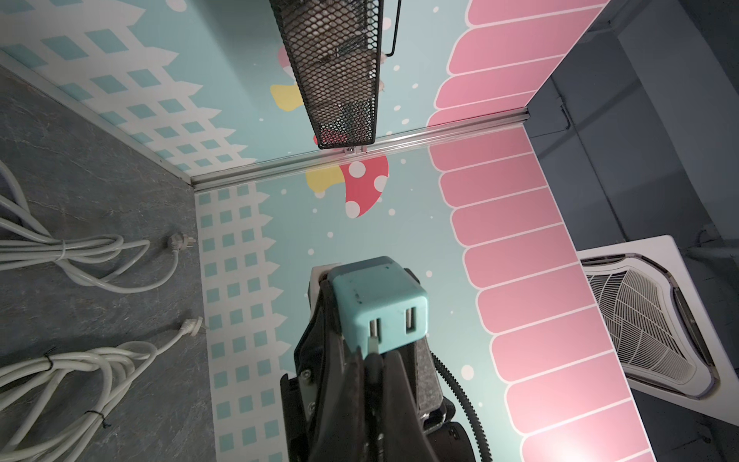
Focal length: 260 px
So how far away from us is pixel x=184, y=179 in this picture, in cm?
Looks like 63.0 centimeters.
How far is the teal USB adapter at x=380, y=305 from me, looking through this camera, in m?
Looks like 0.117 meters.
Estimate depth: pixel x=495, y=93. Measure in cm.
Close to 67.4 centimeters.
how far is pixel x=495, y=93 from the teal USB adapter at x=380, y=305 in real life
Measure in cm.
It's about 73.3 centimeters.
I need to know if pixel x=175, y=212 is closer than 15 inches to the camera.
nope
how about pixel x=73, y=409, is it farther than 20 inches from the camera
nope
